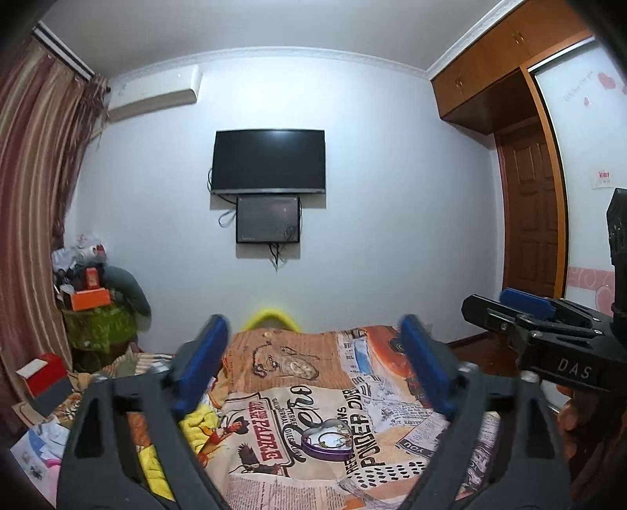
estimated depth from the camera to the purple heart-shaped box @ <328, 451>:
0.32 m
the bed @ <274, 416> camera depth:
0.43 m
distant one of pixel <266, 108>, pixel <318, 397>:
pixel <266, 108>
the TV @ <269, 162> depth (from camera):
1.43 m
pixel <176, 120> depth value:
1.37 m
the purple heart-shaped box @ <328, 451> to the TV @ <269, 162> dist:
1.47 m
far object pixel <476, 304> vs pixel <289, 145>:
pixel <289, 145>
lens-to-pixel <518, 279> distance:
1.55 m
